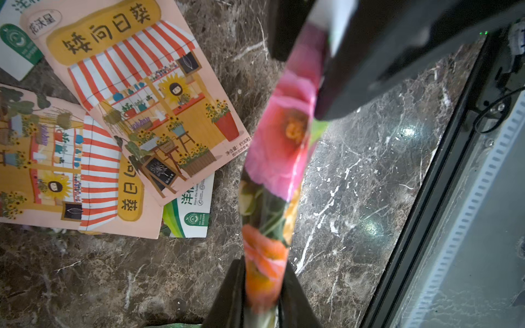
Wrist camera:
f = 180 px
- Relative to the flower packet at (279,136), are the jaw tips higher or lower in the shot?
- In the shot, the jaw tips appear lower than the flower packet at (279,136).
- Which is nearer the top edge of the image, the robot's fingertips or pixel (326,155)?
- Pixel (326,155) is closer to the top edge than the robot's fingertips.
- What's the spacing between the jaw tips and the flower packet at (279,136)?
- 73 millimeters, roughly.
